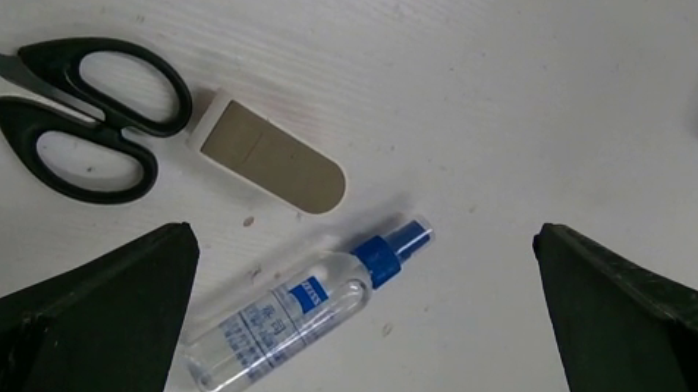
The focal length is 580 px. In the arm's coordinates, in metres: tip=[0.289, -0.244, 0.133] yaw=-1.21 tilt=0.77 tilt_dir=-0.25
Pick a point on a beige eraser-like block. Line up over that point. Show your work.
Beige eraser-like block: at (235, 138)
Spot straight below the gripper: (262, 158)
Gap right in the picture ≈ -0.009 m
Gap up in the picture ≈ 0.009 m
Picture right, in the arm's axes = (cos(yaw), sin(yaw)) = (cos(-1.21), sin(-1.21)) = (0.353, -0.936)
Picture up, in the arm's axes = (-sin(yaw), cos(yaw)) = (0.936, 0.353)
Move = gap right × picture right + gap up × picture up = -0.009 × (0.353, -0.936) + 0.009 × (0.936, 0.353) = (0.005, 0.012) m
Goal = tip + move = (0.289, -0.244) + (0.005, 0.012) = (0.294, -0.232) m
Distance to move = √(0.005² + 0.012²) = 0.013 m
Lined up before moving (within 0.02 m)? 0.013 < 0.02, so yes
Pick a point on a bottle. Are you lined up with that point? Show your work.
Bottle: at (235, 354)
Spot straight below the gripper: (262, 158)
Gap right in the picture ≈ -0.016 m
Gap up in the picture ≈ -0.089 m
Picture right, in the arm's axes = (cos(yaw), sin(yaw)) = (cos(-1.21), sin(-1.21)) = (0.353, -0.936)
Picture up, in the arm's axes = (-sin(yaw), cos(yaw)) = (0.936, 0.353)
Move = gap right × picture right + gap up × picture up = -0.016 × (0.353, -0.936) + (-0.089) × (0.936, 0.353) = (-0.089, -0.016) m
Goal = tip + move = (0.289, -0.244) + (-0.089, -0.016) = (0.200, -0.260) m
Distance to move = √((-0.089)² + (-0.016)²) = 0.090 m
Lined up (within 0.02 m)? 0.090 ≥ 0.02, so no
